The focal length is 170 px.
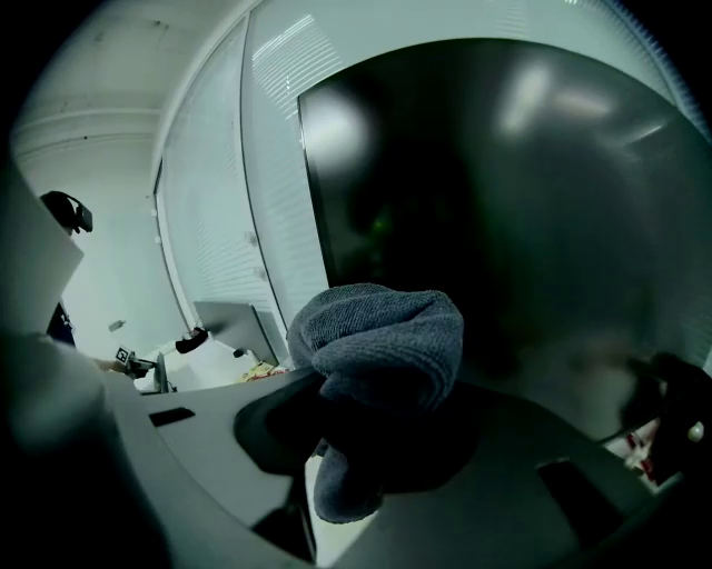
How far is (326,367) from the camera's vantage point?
75mm

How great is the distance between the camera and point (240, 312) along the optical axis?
516 millimetres

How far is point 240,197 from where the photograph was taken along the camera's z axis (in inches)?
15.19

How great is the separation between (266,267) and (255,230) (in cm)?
10.2

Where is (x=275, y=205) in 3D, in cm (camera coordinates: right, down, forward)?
(-18.9, -18.3, 35.1)

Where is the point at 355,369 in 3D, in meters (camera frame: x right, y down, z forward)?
(0.000, 0.038, 0.069)

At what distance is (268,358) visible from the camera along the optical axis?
527 millimetres

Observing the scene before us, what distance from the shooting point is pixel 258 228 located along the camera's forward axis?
394 millimetres

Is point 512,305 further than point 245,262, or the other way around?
point 245,262

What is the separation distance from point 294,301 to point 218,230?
414mm

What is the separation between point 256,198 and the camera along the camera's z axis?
36.8 centimetres

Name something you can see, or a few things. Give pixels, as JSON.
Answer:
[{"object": "black monitor screen", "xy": [500, 200]}, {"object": "cloth", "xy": [377, 332]}]

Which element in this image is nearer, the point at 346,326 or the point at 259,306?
the point at 346,326

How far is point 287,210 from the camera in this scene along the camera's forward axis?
343 millimetres

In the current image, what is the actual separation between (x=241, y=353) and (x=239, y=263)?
44.7cm

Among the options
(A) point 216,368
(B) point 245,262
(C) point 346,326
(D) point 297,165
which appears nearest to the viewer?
(C) point 346,326

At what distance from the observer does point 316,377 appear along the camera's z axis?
77 mm

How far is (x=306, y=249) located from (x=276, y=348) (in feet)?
1.25
